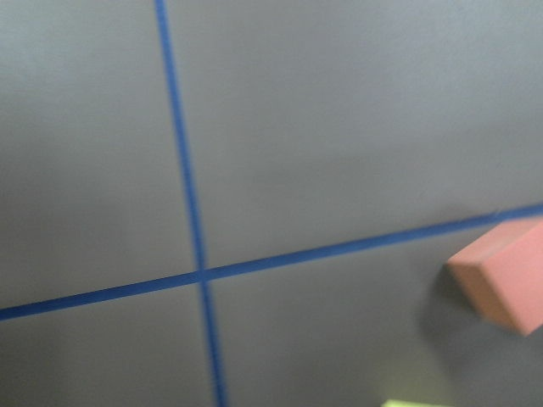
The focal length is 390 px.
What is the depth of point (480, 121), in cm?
36.1
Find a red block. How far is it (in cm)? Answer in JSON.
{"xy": [498, 270], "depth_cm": 29.4}
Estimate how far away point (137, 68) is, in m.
0.373
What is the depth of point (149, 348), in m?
0.345
